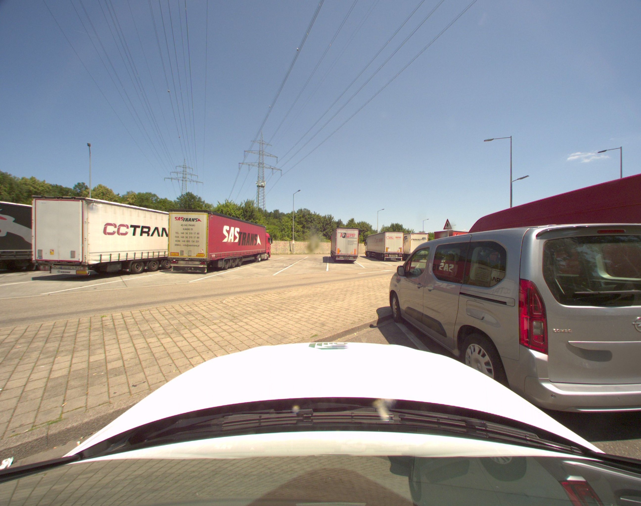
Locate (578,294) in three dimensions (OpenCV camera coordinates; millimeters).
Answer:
(2103, 353, 1989)

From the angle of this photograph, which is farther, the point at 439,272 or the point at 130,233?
the point at 130,233

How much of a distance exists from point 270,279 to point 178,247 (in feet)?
22.0

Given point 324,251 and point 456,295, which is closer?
point 456,295

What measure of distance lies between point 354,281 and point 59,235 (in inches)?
557

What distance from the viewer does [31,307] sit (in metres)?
6.76

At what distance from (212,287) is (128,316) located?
5239 millimetres

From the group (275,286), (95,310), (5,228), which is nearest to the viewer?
(95,310)

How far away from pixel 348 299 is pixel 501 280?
16.4 feet

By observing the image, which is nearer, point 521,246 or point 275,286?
point 521,246

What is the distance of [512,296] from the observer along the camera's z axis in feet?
7.00

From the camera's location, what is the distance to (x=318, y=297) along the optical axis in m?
7.24

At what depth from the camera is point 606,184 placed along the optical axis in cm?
348

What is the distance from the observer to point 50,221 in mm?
11413

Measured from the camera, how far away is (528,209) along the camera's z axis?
4.93 meters

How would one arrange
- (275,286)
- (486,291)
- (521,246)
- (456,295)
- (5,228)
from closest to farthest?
(521,246), (486,291), (456,295), (275,286), (5,228)

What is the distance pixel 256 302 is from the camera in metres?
6.57

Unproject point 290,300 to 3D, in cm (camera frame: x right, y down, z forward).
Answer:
(-97, 136, 676)

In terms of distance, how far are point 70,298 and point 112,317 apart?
515 cm

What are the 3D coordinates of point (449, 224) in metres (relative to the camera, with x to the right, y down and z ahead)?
(8.71, -1.83, 16.77)

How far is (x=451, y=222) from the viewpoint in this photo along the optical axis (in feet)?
54.5

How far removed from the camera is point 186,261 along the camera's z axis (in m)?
15.2

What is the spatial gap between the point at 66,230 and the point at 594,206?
18.1 meters
